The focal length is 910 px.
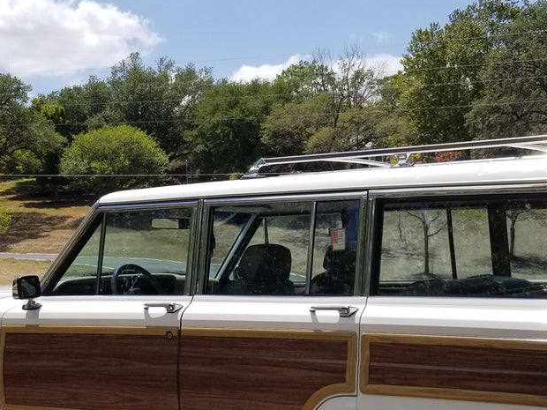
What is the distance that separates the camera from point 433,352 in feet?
14.1

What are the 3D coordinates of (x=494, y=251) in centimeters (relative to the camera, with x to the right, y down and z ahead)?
(110, 23, 452)

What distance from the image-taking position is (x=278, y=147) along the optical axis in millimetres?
70609

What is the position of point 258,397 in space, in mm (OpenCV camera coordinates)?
(-81, 1017, 4765)

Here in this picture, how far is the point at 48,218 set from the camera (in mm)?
70927

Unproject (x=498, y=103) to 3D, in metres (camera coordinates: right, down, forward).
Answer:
(11.77, -5.27, 47.87)

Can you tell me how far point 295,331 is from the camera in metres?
4.69

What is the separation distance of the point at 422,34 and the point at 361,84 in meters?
10.9

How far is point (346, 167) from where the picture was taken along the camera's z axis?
6451 mm

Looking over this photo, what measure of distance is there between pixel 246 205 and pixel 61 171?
72.2 meters

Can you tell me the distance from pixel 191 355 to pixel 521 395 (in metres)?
1.84

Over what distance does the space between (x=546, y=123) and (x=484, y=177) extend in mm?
48525

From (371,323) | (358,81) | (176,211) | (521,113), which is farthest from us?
(358,81)

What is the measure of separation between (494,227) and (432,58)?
5052 cm

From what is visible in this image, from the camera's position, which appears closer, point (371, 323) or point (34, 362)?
point (371, 323)

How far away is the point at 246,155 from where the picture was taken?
3028 inches

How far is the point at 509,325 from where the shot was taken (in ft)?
13.5

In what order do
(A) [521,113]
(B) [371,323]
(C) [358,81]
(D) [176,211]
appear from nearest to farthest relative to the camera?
1. (B) [371,323]
2. (D) [176,211]
3. (A) [521,113]
4. (C) [358,81]

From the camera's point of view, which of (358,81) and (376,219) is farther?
(358,81)

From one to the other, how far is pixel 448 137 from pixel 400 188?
4929 centimetres

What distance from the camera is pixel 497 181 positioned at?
4.44 metres

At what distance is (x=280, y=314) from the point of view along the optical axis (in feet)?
15.7

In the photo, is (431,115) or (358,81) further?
(358,81)
